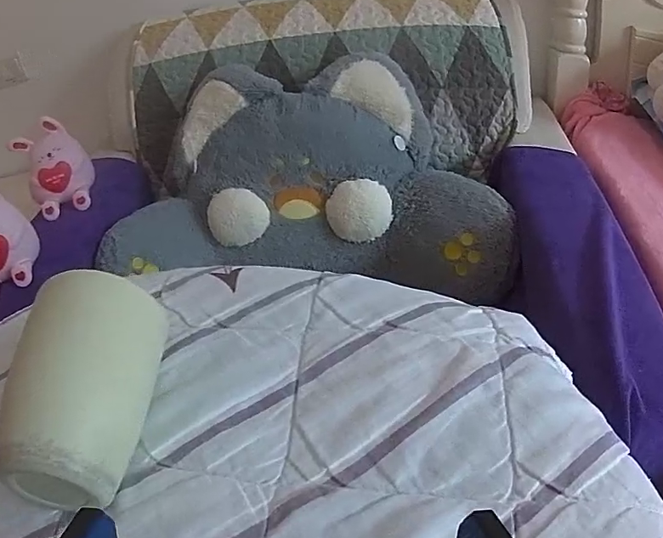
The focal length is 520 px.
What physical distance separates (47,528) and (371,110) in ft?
2.284

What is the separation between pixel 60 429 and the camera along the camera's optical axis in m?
0.194

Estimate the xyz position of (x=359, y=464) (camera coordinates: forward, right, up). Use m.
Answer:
(0.225, 0.014, -0.088)

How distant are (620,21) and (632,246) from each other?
0.536 meters

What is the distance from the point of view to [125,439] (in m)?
0.218

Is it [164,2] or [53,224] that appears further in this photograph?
[164,2]

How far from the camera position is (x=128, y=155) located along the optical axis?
3.025ft

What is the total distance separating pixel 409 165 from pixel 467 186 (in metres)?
0.100

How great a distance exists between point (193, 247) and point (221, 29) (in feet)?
1.372

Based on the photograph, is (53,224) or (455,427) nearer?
(455,427)

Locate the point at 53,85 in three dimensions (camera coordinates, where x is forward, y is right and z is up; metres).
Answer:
(1.090, -0.645, 0.478)

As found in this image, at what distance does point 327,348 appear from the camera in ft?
0.934

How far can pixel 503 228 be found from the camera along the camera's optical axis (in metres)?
0.667

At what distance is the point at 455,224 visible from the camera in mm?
698

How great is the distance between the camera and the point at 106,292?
0.796ft

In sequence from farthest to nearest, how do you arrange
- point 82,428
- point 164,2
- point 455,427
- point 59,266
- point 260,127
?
1. point 164,2
2. point 260,127
3. point 59,266
4. point 455,427
5. point 82,428

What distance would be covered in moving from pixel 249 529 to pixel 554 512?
13.5cm

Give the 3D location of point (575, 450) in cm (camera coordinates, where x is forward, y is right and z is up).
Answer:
(22.0, 11.9, -8.0)

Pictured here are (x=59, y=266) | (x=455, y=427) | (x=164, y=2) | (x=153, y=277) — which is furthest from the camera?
(x=164, y=2)

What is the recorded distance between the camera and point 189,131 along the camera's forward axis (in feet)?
2.687

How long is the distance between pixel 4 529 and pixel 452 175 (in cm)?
69.0

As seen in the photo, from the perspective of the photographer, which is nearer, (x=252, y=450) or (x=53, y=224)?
(x=252, y=450)

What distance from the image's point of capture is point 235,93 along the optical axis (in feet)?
2.577
